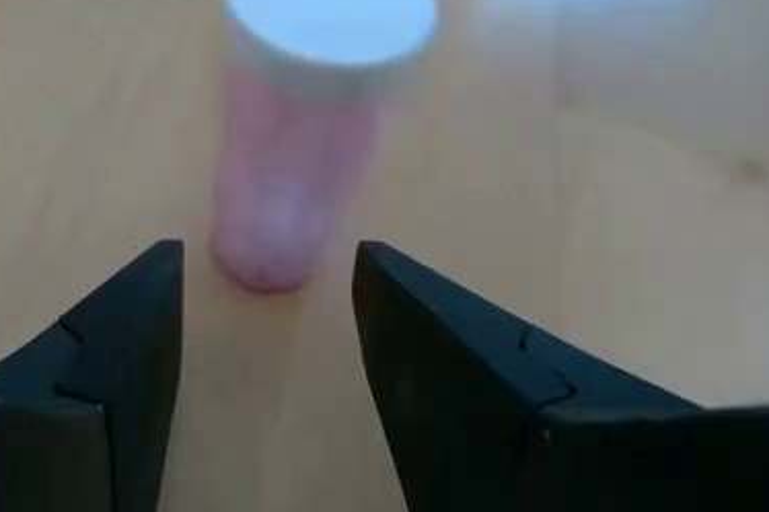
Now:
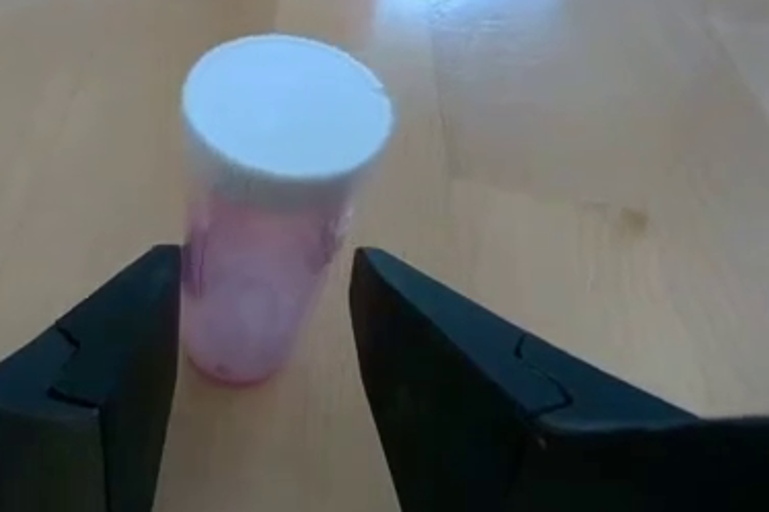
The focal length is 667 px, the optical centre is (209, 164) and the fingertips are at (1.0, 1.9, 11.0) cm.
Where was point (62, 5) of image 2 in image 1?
out of view
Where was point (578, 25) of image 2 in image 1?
out of view
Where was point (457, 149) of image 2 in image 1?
[569, 84]
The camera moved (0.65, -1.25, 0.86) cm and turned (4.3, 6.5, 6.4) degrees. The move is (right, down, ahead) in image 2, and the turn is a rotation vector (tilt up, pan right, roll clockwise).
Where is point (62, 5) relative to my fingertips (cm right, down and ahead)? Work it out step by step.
Match in image 1: out of view, so can't triangulate
Depth ≈ 19.4 cm
Right of the camera = (x − centre x) × depth ÷ focal length = (62 − 209) × 19.4 ÷ 667 = -4.3 cm
Down from the camera = (y − centre y) × depth ÷ focal length = (5 − 164) × 19.4 ÷ 667 = -4.6 cm
From the fingertips = (right, down, depth) − fingertips = (-4.3, -4.6, 19.4) − (1.0, 1.9, 11.0) = (-5.3, -6.5, 8.4) cm
Would closing now pinch that exact spot? no
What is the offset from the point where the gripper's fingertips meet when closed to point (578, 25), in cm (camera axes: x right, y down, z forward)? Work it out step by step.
Match in image 1: out of view, so can't triangulate
Depth ≈ 20.9 cm
Right of the camera = (x − centre x) × depth ÷ focal length = (578 − 209) × 20.9 ÷ 667 = 11.6 cm
Down from the camera = (y − centre y) × depth ÷ focal length = (25 − 164) × 20.9 ÷ 667 = -4.4 cm
From the fingertips = (right, down, depth) − fingertips = (11.6, -4.4, 20.9) − (1.0, 1.9, 11.0) = (10.6, -6.3, 9.9) cm
Would closing now pinch that exact spot? no
